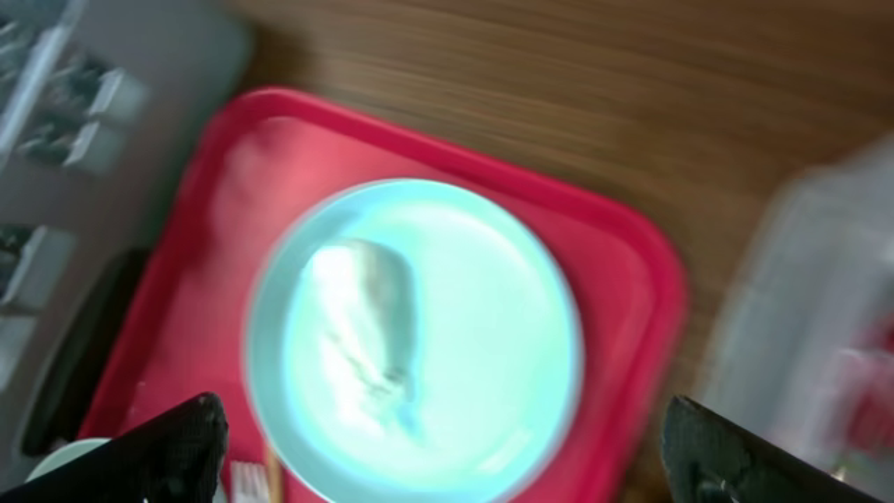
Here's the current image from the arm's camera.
the white plate at pixel x=497, y=337 left-right relation to gripper: Right.
approach-axis distance from the fingertips to the red tray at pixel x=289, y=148: 22 cm.
required lateral move for the red tray: Left.
the red tray vertical misalignment, end effector frame: Up by 1 cm.
